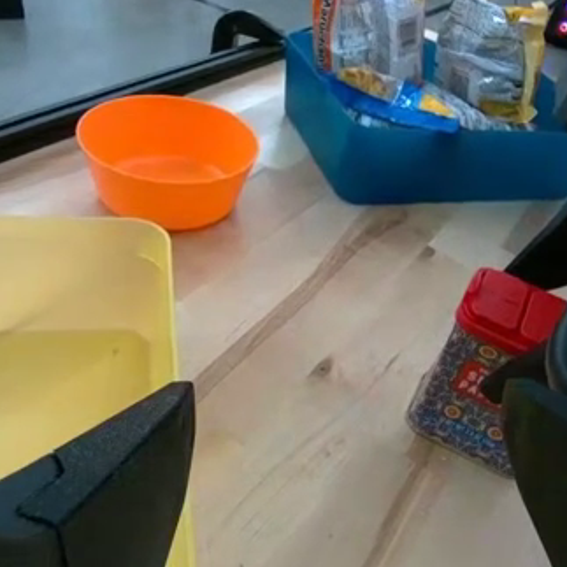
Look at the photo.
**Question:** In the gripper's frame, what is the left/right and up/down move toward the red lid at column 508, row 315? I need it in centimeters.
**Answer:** It's 8.0 centimeters right and 3.4 centimeters down in the gripper's frame.

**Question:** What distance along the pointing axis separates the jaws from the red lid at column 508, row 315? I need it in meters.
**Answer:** About 0.135 meters.

